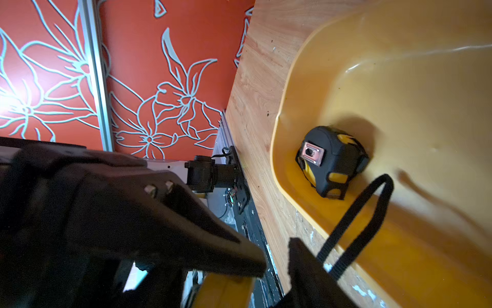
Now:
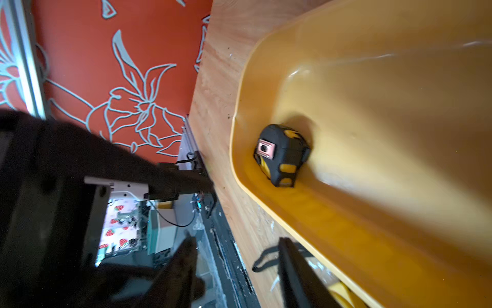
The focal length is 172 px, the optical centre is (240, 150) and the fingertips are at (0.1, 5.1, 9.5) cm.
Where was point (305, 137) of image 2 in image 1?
[363, 143]
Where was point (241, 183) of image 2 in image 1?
[281, 187]
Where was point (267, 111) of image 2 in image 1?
[315, 111]
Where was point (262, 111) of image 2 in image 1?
[310, 110]
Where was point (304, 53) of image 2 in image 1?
[366, 45]
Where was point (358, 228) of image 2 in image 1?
[431, 263]
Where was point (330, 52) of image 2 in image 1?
[402, 43]
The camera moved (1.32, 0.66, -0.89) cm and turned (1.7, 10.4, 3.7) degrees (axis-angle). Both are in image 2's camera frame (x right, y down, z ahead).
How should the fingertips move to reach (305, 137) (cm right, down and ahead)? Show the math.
Same point in image 1: (363, 143)
Lens distortion: small
Without the rotation = (363, 143) rotated by (-1.7, -10.4, -3.7) degrees = (320, 142)
Shift in x = 320 − 305 = 15 px
Pixels from centre = 320 − 240 = 80 px
Depth = (focal length × move right − pixels from centre × move ahead) ÷ shift = (172 × 1.32 − 80 × (-0.89)) ÷ 15 = (227.04 − (-71.2)) ÷ 15 = 298.24 ÷ 15 = 19.9 cm
Right of the camera = (x − centre x) × depth ÷ focal length = (305 − 240) × 19.9 ÷ 172 = 7.5 cm
Down from the camera = (y − centre y) × depth ÷ focal length = (137 − 150) × 19.9 ÷ 172 = -1.5 cm
Offset = (right, down, depth) − fingertips = (7.5, -1.5, 19.9) − (0.1, 5.1, 9.5) = (7.4, -6.6, 10.4) cm
Would the fingertips close on that exact spot? no
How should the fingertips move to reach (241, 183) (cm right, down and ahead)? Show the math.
Same point in image 1: (281, 187)
Lens distortion: small
Without the rotation = (281, 187) rotated by (-1.7, -10.4, -3.7) degrees = (252, 190)
Shift in x = 252 − 241 = 11 px
Pixels from centre = 252 − 240 = 12 px
Depth = (focal length × move right − pixels from centre × move ahead) ÷ shift = (172 × 1.32 − 12 × (-0.89)) ÷ 11 = (227.04 − (-10.68)) ÷ 11 = 237.72 ÷ 11 = 21.6 cm
Right of the camera ≈ 0.1 cm
Down from the camera ≈ 3.9 cm
Offset = (right, down, depth) − fingertips = (0.1, 3.9, 21.6) − (0.1, 5.1, 9.5) = (0.0, -1.2, 12.1) cm
Would the fingertips close on that exact spot? no
